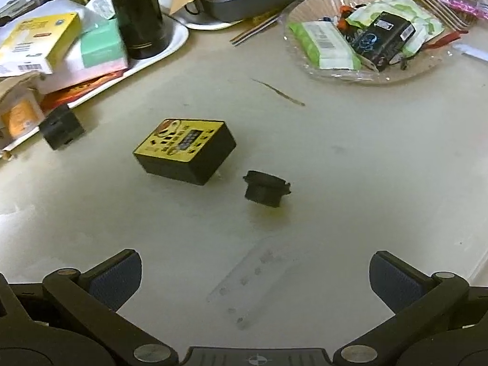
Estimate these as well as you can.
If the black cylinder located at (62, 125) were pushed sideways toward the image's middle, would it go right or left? right
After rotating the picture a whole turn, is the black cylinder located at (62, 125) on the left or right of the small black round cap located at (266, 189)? left
